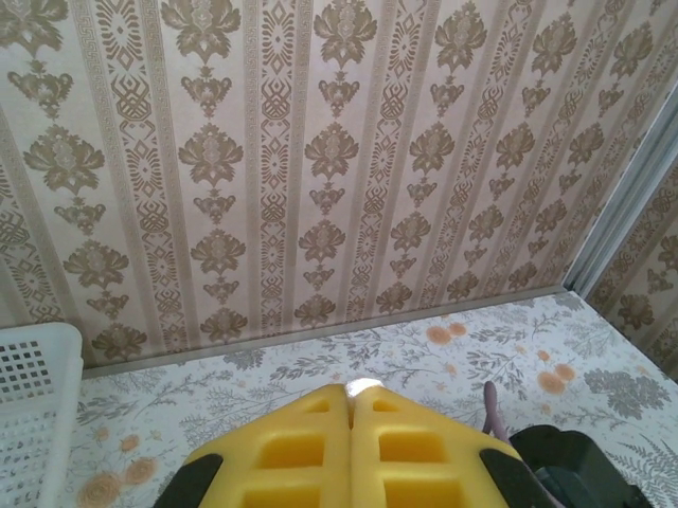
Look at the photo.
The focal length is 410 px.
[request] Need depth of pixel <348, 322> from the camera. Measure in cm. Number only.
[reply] 70.6
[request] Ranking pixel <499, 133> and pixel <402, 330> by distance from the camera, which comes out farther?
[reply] pixel <402, 330>
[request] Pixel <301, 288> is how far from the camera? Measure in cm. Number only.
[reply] 62.3
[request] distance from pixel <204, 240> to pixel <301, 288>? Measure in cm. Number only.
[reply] 16.7
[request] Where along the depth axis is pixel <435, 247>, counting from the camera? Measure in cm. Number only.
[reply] 66.8
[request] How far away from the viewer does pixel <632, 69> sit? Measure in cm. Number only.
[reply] 58.4
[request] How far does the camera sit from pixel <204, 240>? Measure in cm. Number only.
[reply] 51.9
